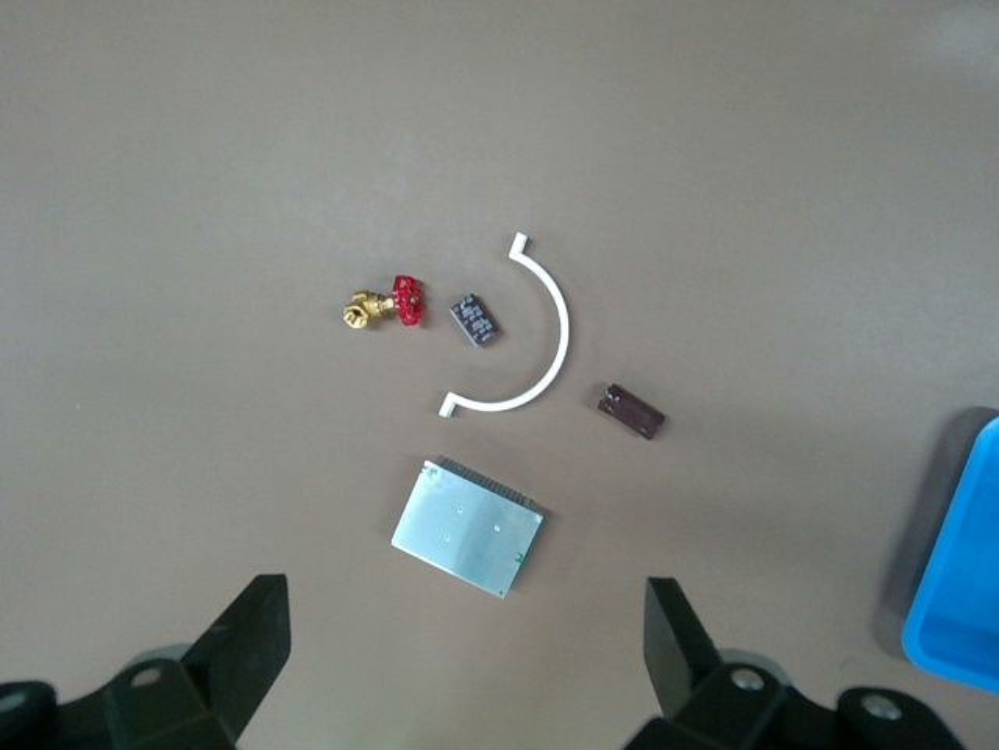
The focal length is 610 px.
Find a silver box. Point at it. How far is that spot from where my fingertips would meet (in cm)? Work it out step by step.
Where the fingertips would meet: pixel (466, 610), depth ≈ 16.4 cm
Silver box: pixel (465, 524), depth ≈ 61.1 cm
Forward = object depth - fingertip depth = 61.1 - 16.4 = 44.7 cm
Right of the fingertips ≈ -2.9 cm
Down from the fingertips ≈ 8.1 cm
Distance = √(forward² + right² + down²) = √(44.7² + (-2.9)² + 8.1²) = 45.5 cm
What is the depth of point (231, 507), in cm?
68.2
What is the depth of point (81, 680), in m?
0.73
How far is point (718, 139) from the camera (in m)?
0.58
